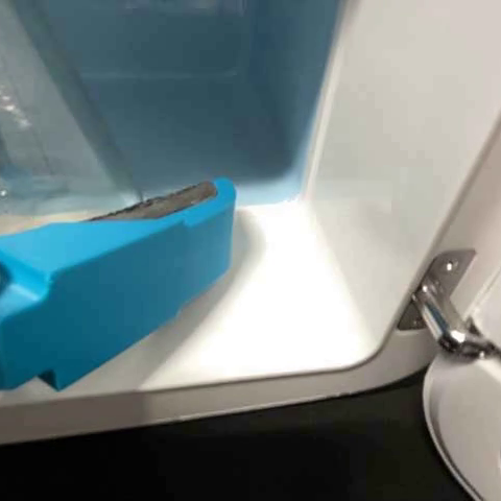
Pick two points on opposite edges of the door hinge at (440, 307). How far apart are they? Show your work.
Real span ≈ 2.5 cm
Edges: (431, 263), (449, 351)
Span in pixels = √((449 - 431)² + (351 - 263)²) = 90 px
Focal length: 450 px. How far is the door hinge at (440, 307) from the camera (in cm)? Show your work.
Depth = focal length × real span / span in pixels = 450 × 2.5 / 90 = 12.5 cm
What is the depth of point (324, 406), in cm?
16.8
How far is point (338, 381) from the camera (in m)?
0.157
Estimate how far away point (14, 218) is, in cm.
18.2
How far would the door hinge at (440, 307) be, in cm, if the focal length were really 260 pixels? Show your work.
Depth = focal length × real span / span in pixels = 260 × 2.5 / 90 = 7.2 cm
